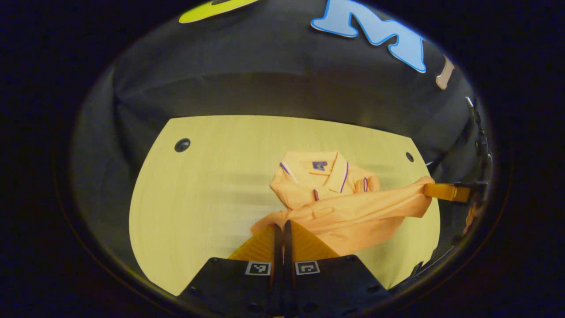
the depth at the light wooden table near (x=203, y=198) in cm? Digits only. 30.6
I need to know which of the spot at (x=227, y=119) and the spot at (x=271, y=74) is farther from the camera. spot at (x=227, y=119)
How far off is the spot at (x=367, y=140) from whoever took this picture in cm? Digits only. 47.5
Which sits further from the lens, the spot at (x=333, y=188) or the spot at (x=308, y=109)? spot at (x=308, y=109)
